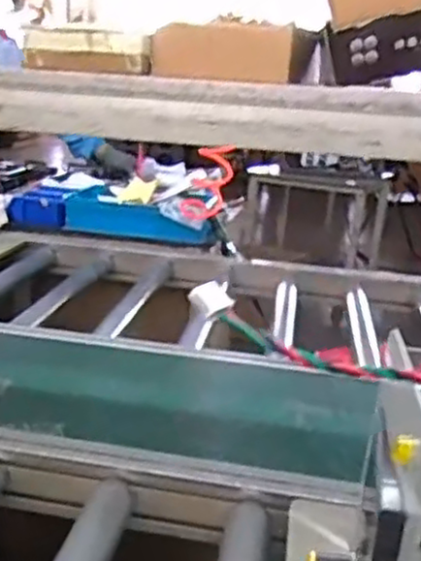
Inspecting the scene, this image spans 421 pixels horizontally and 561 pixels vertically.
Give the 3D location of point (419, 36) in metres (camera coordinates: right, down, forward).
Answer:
(0.181, -0.212, 0.648)

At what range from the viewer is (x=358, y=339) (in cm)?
131.4

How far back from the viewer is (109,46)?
27.89 inches

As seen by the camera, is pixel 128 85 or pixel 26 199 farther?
pixel 26 199

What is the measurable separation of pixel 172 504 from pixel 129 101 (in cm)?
41.8

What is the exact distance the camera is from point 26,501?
0.774 m

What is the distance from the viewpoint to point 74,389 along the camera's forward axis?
1.019 meters

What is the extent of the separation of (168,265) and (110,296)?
0.157m

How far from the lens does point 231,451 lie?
81.1 cm

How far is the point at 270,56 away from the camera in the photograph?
2.248 feet

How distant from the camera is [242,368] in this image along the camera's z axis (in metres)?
1.033

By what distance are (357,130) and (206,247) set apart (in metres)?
1.143

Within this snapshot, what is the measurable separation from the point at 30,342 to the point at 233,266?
2.309ft

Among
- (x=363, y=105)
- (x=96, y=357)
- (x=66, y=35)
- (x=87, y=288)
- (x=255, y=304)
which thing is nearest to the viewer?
(x=363, y=105)

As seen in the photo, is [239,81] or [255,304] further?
[255,304]

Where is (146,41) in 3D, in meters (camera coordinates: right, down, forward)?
(-0.063, -0.234, 0.711)

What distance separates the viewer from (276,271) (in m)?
1.689

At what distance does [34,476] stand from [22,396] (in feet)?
0.460

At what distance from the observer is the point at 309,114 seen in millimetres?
667

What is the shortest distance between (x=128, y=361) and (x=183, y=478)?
1.127 ft

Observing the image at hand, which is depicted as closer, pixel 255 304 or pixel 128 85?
pixel 128 85

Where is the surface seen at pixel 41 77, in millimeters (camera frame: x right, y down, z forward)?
(-167, -199, 701)

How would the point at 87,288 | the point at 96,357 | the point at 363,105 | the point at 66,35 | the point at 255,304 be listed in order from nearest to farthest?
1. the point at 363,105
2. the point at 66,35
3. the point at 96,357
4. the point at 87,288
5. the point at 255,304
